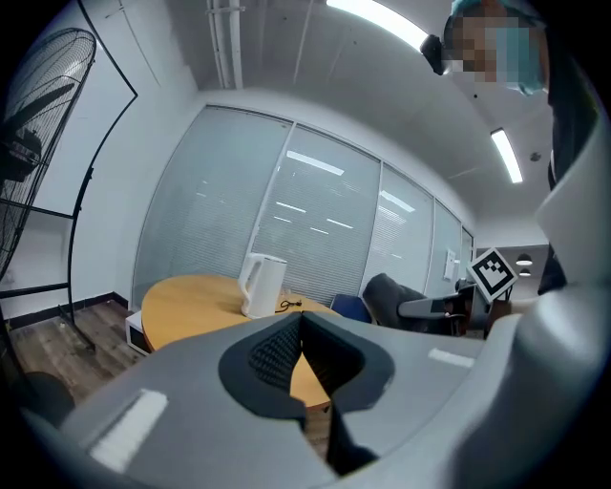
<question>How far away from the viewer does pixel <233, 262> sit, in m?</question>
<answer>~1.112 m</answer>
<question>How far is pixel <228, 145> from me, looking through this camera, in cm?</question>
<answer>~115.4 cm</answer>
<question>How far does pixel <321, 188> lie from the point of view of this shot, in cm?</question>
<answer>~132.5 cm</answer>
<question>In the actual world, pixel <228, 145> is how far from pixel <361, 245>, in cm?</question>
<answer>~165.2 cm</answer>
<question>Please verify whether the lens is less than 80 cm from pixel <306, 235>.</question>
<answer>Nope</answer>
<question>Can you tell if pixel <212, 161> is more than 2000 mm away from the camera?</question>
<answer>Nope</answer>
